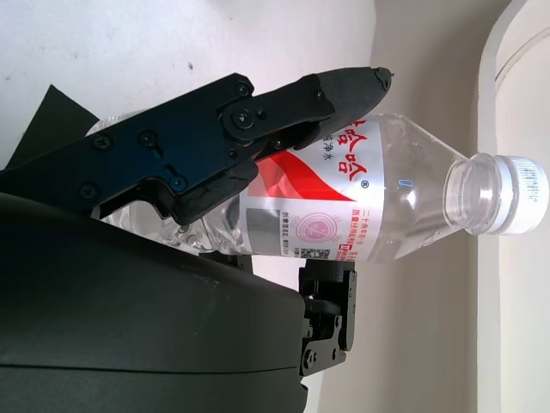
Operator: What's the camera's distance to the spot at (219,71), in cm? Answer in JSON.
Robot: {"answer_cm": 24.4}
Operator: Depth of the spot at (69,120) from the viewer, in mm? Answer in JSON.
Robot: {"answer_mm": 150}
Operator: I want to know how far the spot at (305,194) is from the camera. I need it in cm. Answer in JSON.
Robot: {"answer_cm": 10.5}
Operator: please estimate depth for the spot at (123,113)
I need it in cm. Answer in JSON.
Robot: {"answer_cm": 17.5}
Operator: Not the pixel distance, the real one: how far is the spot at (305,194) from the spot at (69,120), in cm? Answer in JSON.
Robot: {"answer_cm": 11.7}
